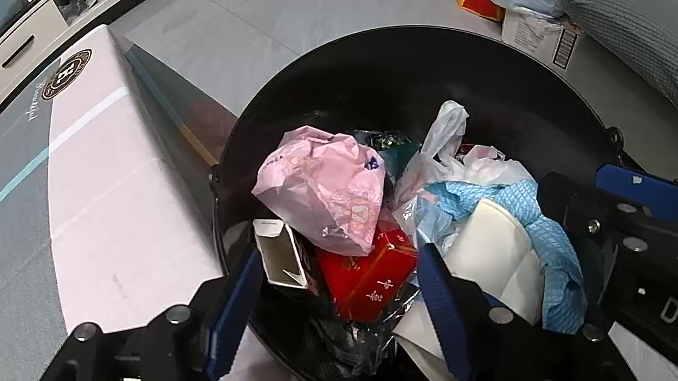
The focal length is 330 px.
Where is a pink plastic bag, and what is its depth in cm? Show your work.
Location: (323, 182)
Edge pixels: (258, 174), (381, 203)
Span in the image = √((381 − 258)² + (203 − 174)²) = 126 px
True span ≈ 6.3 cm
Depth = focal length × true span ÷ span in the image = 330 × 6.3 ÷ 126 = 16.5 cm
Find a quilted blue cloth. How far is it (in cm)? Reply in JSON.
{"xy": [563, 309], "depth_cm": 12.1}
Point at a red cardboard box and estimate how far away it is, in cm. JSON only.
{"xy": [362, 284], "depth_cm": 17.0}
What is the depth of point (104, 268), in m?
0.147
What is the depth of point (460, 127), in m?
0.254
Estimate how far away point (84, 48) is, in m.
0.306
